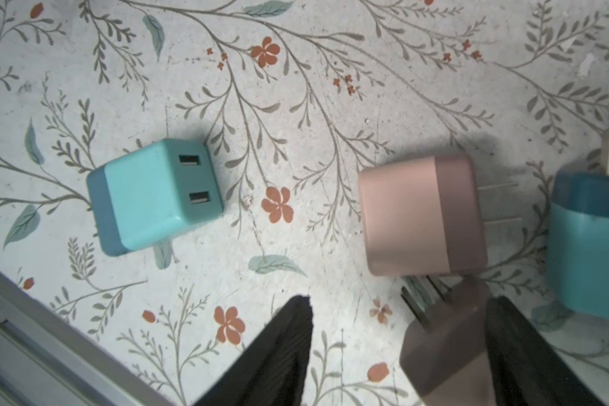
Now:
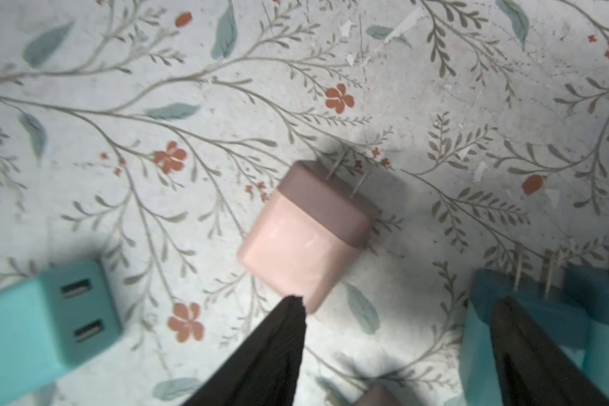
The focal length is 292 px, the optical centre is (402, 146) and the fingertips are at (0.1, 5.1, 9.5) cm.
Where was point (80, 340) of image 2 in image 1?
[194, 203]
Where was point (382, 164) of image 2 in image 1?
[473, 57]
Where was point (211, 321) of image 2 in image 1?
[299, 206]
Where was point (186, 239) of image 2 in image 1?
[278, 128]
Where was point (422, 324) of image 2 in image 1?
[511, 226]
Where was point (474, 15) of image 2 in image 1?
out of view
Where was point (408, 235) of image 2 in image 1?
[499, 131]
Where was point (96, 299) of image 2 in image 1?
[204, 174]
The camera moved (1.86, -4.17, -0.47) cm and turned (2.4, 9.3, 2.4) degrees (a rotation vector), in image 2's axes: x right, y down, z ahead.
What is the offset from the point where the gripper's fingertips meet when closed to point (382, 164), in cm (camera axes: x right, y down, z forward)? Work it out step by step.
Same point in image 1: (473, 57)
Lens distortion: small
Without the rotation = (473, 57) rotated by (-2.4, -9.3, -2.4) degrees = (420, 70)
Parallax in y = 70 - 164 = -94 px
Pixels from centre = 70 - 146 = -76 px
Depth = (focal length * move down - pixels from centre * move ahead) / parallax = (292 * (-4.17) - (-76) * (-0.47)) / (-94) = (-1217.64 - 35.72) / (-94) = -1253.36 / (-94) = 13.3 cm
Right of the camera = (x - centre x) * depth / focal length = (382 - 402) * 13.3 / 292 = -0.9 cm
Down from the camera = (y - centre y) * depth / focal length = (164 - 146) * 13.3 / 292 = 0.8 cm
From the fingertips = (right, down, depth) - fingertips = (-0.9, 0.8, 13.3) - (0.1, 5.1, 9.5) = (-1.0, -4.3, 3.8) cm
If I closed now, would that point be between the fingertips? no
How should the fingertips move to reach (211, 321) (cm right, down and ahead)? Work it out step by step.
Same point in image 1: (299, 206)
Lens distortion: small
Without the rotation = (299, 206) rotated by (-2.4, -9.3, -2.4) degrees = (244, 230)
Parallax in y = 230 - 321 = -91 px
Pixels from centre = 230 - 146 = 84 px
Depth = (focal length * move down - pixels from centre * move ahead) / parallax = (292 * (-4.17) - 84 * (-0.47)) / (-91) = (-1217.64 - (-39.48)) / (-91) = -1178.16 / (-91) = 12.9 cm
Right of the camera ~ -8.4 cm
Down from the camera ~ 7.2 cm
From the fingertips = (right, down, depth) - fingertips = (-8.4, 7.2, 12.9) - (0.1, 5.1, 9.5) = (-8.5, 2.1, 3.4) cm
If I closed now, would that point be between the fingertips? no
